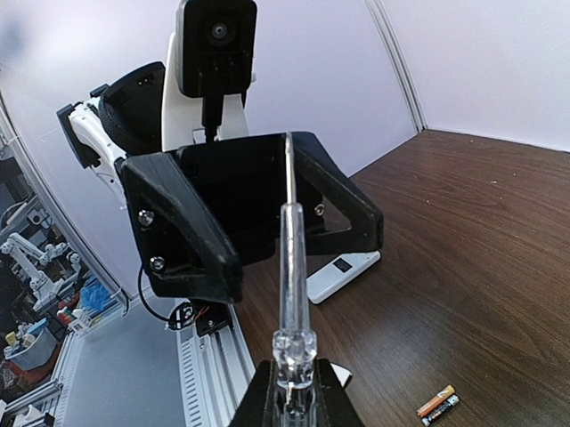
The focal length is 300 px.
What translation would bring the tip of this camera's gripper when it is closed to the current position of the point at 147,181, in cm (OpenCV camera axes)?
(-5.5, -6.6, 1.2)

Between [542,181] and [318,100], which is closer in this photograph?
[542,181]

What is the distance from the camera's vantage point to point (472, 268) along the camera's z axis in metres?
0.360

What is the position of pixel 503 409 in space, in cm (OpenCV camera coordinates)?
(20.6, 19.0, 19.5)

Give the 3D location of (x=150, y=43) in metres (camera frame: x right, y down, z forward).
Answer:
(-0.321, -0.389, 0.571)

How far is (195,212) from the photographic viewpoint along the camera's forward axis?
0.091m

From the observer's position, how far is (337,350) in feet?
1.184

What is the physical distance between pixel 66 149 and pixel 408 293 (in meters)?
0.757

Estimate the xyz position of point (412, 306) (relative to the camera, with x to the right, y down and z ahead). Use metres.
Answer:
(0.163, 0.125, 0.363)

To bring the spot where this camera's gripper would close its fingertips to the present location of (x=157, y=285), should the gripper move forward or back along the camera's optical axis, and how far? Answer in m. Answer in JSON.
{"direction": "forward", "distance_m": 0.033}

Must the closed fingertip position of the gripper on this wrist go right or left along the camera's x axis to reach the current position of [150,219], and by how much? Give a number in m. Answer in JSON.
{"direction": "left", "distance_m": 0.061}

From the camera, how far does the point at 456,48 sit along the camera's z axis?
584 mm

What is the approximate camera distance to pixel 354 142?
2.704 feet

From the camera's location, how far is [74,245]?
0.626 meters

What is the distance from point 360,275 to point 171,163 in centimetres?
39.8

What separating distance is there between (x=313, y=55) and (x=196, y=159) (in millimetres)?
701

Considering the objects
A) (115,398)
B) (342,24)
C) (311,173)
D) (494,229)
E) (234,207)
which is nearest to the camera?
(311,173)

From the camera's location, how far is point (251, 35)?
0.132 metres

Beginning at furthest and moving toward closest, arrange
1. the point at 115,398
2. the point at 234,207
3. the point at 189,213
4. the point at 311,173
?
the point at 115,398 → the point at 234,207 → the point at 311,173 → the point at 189,213

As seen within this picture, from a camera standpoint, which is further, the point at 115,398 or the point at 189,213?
the point at 115,398

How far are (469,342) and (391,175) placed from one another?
0.473m

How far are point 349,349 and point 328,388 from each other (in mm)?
317

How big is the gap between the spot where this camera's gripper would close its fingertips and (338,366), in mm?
287

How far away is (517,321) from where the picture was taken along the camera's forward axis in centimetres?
26.2

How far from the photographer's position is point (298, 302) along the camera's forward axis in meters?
0.088

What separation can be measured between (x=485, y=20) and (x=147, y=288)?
40.91 inches
